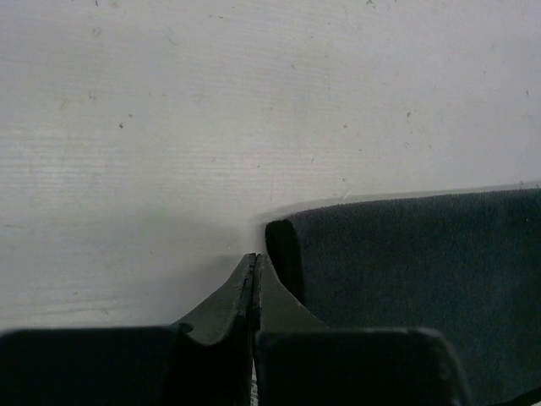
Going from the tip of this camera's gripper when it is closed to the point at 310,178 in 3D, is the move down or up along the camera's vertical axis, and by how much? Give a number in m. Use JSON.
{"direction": "up", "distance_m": 0.039}

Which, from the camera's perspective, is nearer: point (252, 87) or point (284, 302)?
point (284, 302)

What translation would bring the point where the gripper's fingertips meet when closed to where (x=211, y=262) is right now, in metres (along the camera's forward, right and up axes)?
(0.019, -0.024, -0.004)

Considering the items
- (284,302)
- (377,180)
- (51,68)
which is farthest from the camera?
(377,180)

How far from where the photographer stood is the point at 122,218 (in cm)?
15.6

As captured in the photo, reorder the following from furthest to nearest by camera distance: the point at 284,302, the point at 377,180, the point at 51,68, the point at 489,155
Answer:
the point at 489,155
the point at 377,180
the point at 51,68
the point at 284,302

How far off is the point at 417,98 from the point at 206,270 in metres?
0.162

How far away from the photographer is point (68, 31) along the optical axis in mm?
151

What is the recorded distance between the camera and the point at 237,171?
0.172 metres

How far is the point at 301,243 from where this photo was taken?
6.84 inches

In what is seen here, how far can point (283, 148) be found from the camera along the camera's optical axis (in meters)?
0.179

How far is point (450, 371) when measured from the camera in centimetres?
3.1

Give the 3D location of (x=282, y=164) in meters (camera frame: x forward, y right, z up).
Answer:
(0.178, 0.004, 0.022)

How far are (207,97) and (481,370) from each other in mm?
238

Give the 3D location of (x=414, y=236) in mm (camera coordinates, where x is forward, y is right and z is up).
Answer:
(200, 84, -19)

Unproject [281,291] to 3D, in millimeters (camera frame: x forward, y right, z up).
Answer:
(101, 2, -26)

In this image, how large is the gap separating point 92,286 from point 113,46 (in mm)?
114

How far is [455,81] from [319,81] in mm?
96

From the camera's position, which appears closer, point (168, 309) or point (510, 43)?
point (168, 309)

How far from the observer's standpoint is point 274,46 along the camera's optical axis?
178 mm

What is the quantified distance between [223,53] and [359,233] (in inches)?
4.81

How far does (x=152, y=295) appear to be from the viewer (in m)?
0.159

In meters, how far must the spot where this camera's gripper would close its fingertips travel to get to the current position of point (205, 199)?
0.043

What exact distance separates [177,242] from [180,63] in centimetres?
8.9

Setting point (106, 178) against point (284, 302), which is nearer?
point (284, 302)

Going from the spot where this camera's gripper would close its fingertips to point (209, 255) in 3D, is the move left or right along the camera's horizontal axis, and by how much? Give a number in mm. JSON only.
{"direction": "left", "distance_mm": 26}

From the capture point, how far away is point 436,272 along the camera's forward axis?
20.4 centimetres
